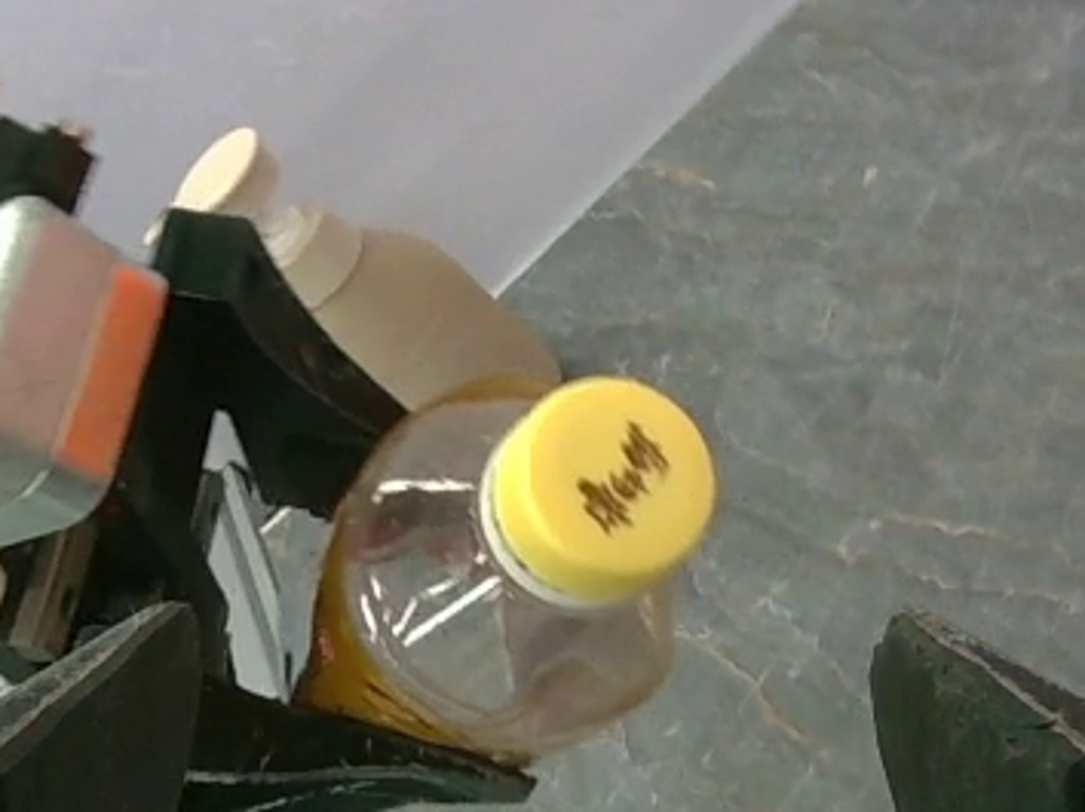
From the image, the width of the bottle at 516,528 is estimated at 6.0 cm.
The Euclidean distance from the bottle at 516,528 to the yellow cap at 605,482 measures 1.4 cm.
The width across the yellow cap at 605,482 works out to 3.2 cm.
